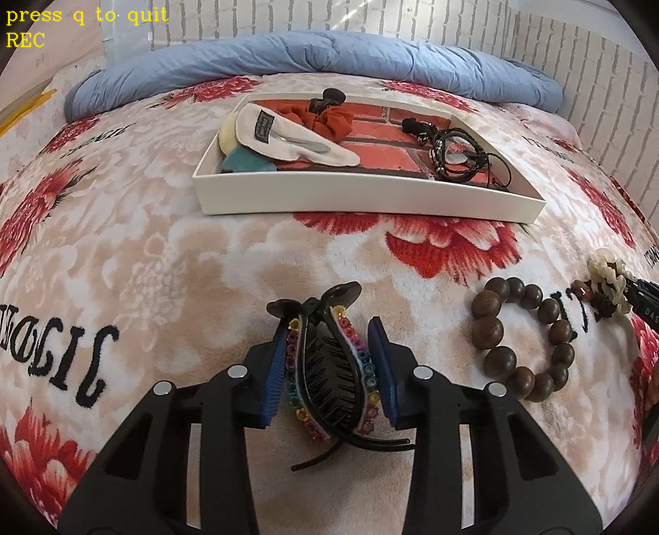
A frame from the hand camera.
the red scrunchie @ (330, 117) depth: 23 centimeters
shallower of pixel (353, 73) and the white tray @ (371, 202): the white tray @ (371, 202)
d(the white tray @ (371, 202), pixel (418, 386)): 14 centimeters
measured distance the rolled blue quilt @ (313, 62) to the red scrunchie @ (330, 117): 56 centimeters
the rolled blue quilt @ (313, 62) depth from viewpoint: 58 centimeters
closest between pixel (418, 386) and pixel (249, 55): pixel (418, 386)
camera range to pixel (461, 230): 19 centimeters
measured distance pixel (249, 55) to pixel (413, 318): 79 centimeters
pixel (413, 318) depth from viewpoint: 14 centimeters
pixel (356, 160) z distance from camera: 23 centimeters
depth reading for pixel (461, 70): 59 centimeters
